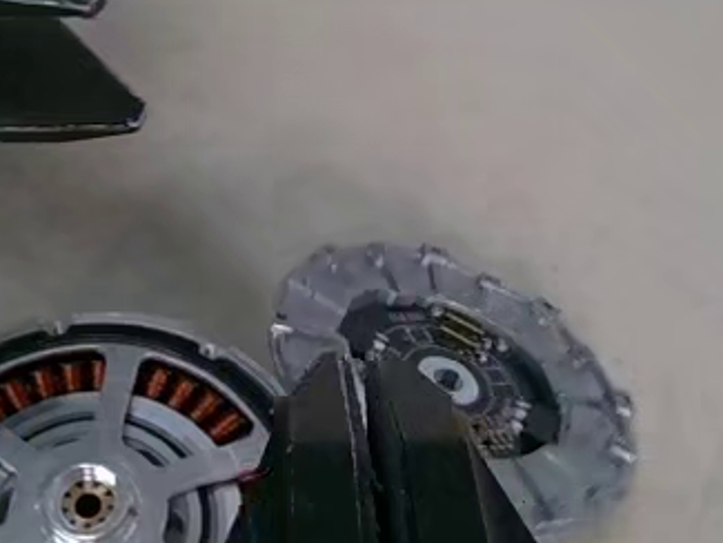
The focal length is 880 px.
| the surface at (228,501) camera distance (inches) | 6 |
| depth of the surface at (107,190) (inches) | 10 |
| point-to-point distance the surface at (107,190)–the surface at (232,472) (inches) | 4 |
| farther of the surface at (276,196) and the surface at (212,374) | surface at (276,196) |
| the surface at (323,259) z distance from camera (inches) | 9 |
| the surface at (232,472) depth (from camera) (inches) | 7 |
